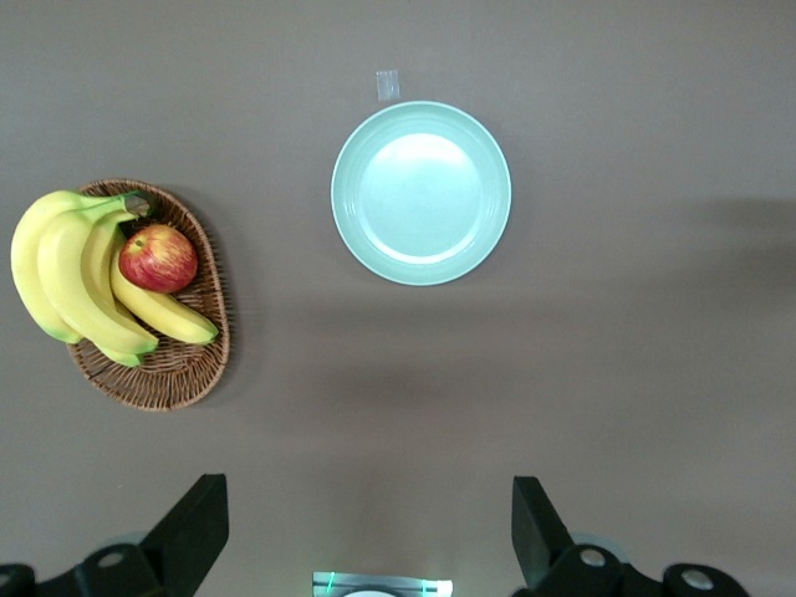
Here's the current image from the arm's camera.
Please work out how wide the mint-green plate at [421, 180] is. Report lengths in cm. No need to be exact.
Just about 20 cm.
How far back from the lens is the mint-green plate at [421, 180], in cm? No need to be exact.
It's 54 cm away.
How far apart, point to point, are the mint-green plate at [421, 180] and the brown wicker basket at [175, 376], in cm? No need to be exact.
They're about 39 cm apart.
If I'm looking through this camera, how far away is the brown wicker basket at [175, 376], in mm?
Roughly 603 mm.
